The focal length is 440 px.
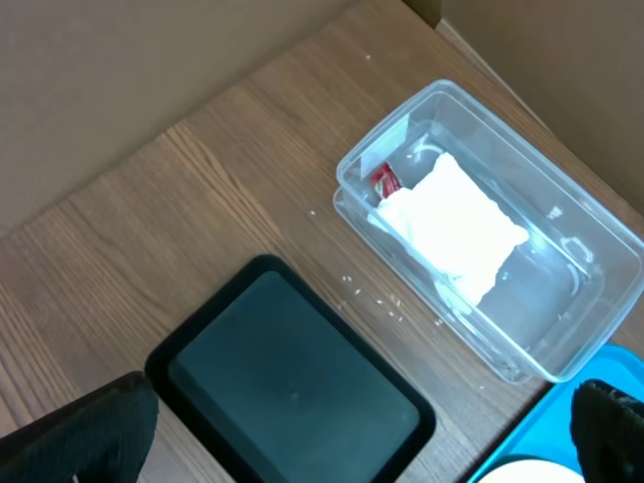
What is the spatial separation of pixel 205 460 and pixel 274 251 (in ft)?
0.786

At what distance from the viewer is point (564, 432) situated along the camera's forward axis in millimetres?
464

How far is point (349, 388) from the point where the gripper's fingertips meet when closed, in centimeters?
41.5

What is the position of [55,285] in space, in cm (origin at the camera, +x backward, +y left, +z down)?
(-53.9, 30.8, 5.1)

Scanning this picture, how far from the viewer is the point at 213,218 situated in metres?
0.559

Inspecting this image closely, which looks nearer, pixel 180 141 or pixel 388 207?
pixel 388 207

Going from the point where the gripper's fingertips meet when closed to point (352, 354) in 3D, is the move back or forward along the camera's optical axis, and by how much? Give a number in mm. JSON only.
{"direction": "forward", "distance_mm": 405}

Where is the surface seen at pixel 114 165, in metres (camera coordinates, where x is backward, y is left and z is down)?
(-0.585, 0.263, -0.097)

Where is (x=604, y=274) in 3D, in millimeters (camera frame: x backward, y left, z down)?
(-492, -341, 40)

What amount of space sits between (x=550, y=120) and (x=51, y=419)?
66.0 centimetres

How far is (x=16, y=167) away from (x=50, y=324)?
176 millimetres

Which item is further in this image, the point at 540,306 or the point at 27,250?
the point at 27,250

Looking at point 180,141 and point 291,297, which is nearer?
point 291,297

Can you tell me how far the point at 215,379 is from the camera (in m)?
0.497

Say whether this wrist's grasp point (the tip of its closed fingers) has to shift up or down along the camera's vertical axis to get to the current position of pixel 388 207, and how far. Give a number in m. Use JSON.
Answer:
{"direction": "up", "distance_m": 0.074}

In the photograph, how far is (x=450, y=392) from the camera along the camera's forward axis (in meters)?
0.485

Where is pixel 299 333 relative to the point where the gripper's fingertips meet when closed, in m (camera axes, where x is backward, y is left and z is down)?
(-0.414, 0.033, 0.072)

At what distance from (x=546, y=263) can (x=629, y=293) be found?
0.385 feet

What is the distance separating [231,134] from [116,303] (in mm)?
253

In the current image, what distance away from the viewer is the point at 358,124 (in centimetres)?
59.6

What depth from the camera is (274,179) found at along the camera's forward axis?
0.573 metres

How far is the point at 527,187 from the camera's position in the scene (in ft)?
1.673

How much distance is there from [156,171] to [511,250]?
46.1 centimetres

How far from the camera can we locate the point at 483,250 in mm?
511

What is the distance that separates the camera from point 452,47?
0.635 m
